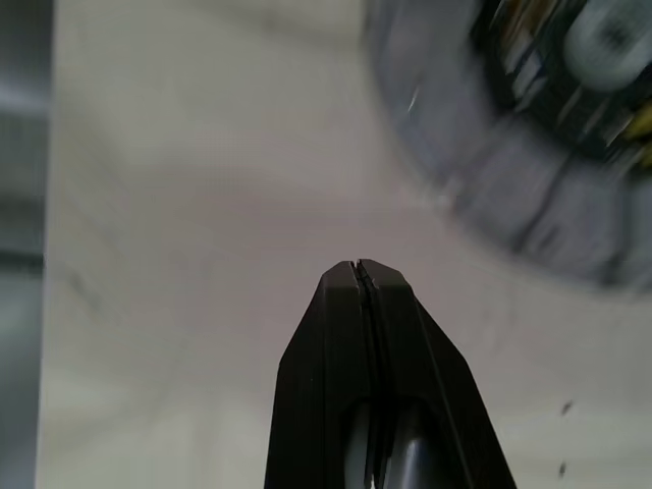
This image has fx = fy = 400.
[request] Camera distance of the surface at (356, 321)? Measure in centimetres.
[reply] approx. 6.9 cm
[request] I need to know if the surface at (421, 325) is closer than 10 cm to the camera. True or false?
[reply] true
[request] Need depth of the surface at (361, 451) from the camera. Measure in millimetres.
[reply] approx. 63 mm
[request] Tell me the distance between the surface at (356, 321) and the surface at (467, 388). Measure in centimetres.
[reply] approx. 2.0 cm
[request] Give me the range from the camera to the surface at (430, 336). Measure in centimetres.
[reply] approx. 6.8 cm
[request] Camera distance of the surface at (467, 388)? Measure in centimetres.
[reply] approx. 6.2 cm
